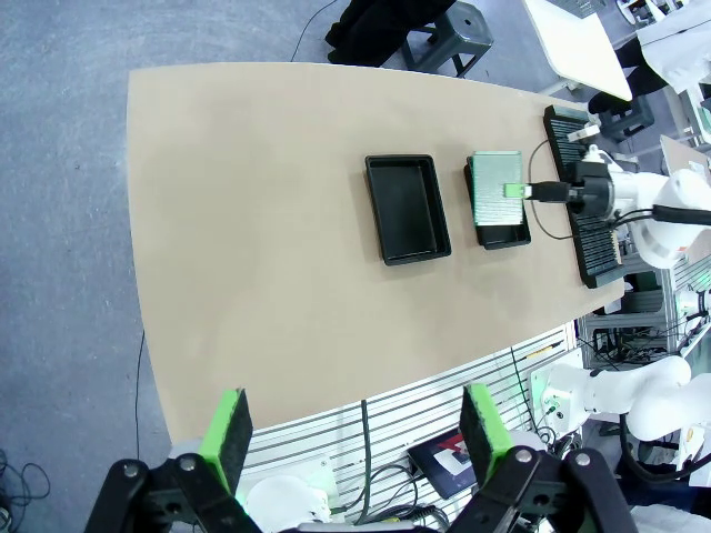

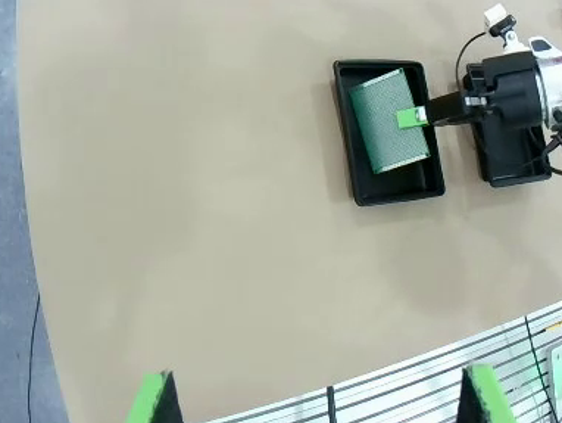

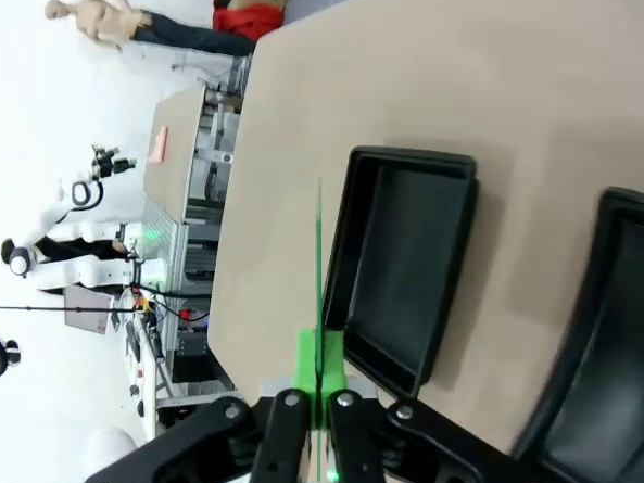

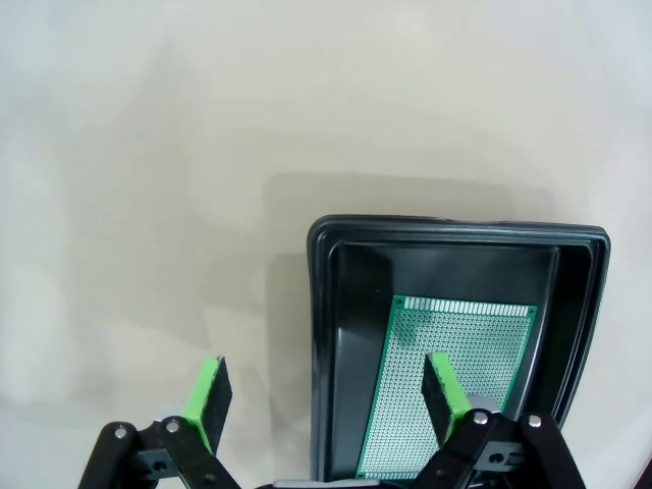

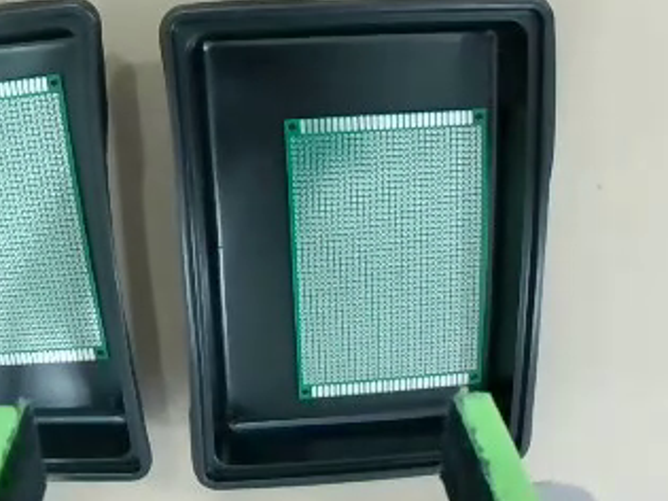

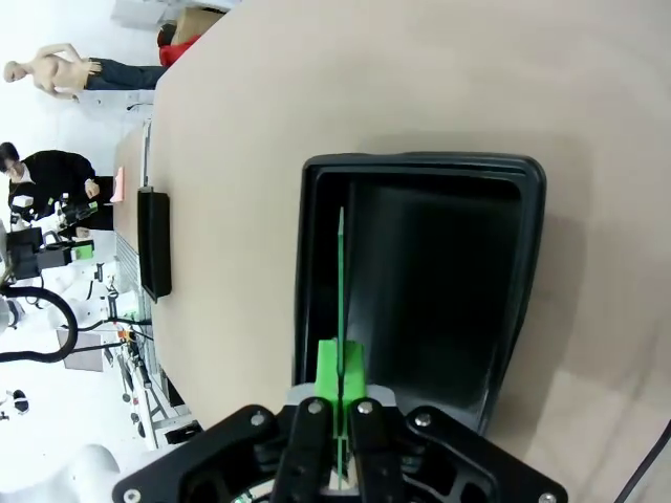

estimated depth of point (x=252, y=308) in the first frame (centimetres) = 58.0
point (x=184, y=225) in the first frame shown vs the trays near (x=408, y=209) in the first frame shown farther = trays near (x=408, y=209) in the first frame shown
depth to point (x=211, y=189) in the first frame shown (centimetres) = 56.8
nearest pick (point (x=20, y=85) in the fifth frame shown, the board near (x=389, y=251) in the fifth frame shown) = point (x=20, y=85) in the fifth frame shown
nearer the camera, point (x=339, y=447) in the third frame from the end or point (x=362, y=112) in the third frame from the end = point (x=362, y=112) in the third frame from the end
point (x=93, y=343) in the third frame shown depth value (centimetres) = 261.8
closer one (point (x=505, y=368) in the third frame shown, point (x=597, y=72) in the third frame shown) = point (x=597, y=72) in the third frame shown
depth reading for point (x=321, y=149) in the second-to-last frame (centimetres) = 29.3
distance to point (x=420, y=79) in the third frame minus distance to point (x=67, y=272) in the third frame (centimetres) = -108.7
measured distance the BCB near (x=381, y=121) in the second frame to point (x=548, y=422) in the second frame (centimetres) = 73.4
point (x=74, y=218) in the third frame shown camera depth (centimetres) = 237.9
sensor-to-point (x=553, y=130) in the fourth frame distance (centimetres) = 15.4
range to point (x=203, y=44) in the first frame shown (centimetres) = 140.6
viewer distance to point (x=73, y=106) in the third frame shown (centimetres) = 243.5
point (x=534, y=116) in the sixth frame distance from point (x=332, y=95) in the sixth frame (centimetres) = 14.1
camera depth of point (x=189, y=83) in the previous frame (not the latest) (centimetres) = 25.5
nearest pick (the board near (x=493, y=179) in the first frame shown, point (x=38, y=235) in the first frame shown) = board near (x=493, y=179) in the first frame shown
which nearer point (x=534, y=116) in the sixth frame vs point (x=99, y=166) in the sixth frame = point (x=534, y=116) in the sixth frame
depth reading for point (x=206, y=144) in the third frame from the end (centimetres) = 15.1
